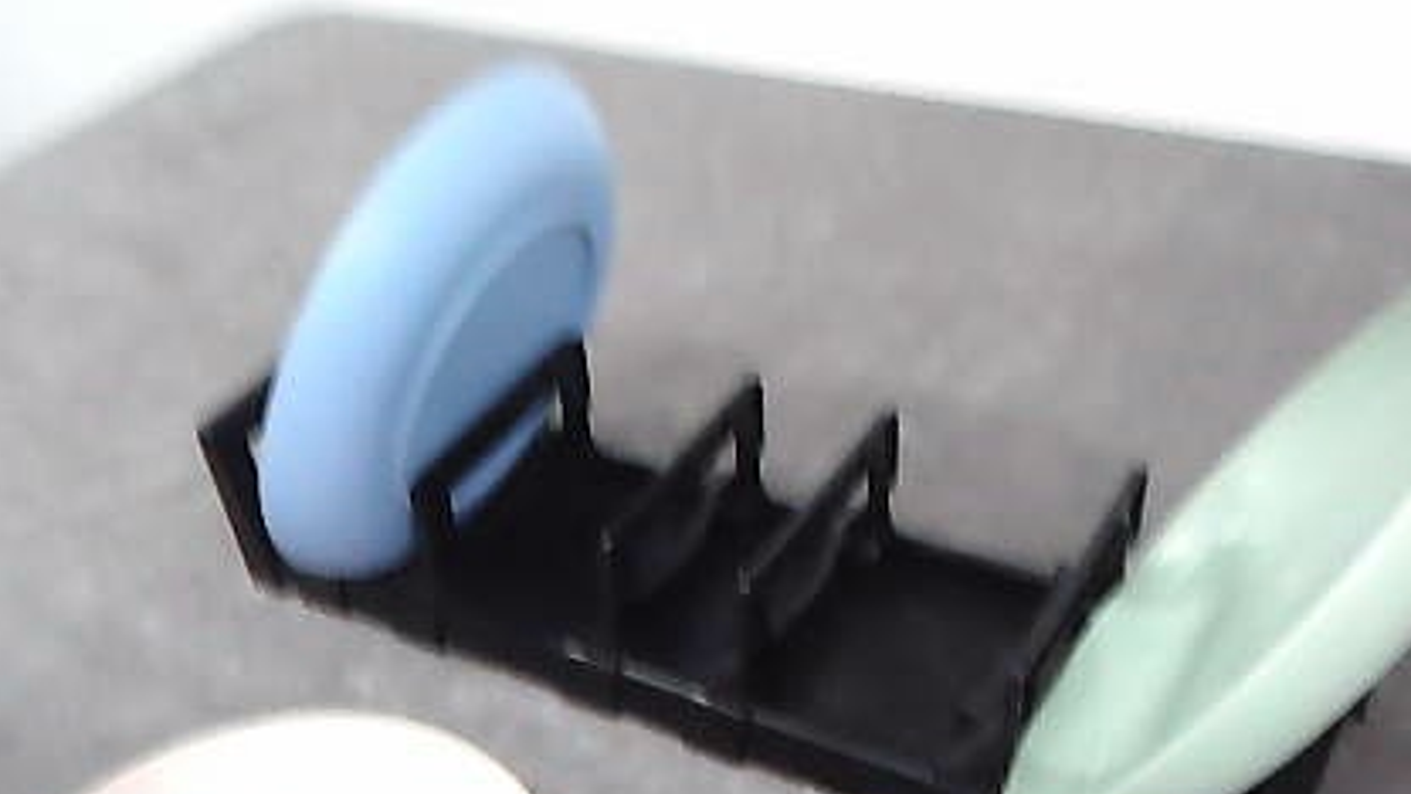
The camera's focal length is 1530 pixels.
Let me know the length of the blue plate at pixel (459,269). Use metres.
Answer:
A ruler laid along the blue plate at pixel (459,269) would read about 0.185 m.
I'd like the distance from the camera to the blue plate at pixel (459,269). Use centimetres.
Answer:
The distance between the lens and the blue plate at pixel (459,269) is 49.6 cm.
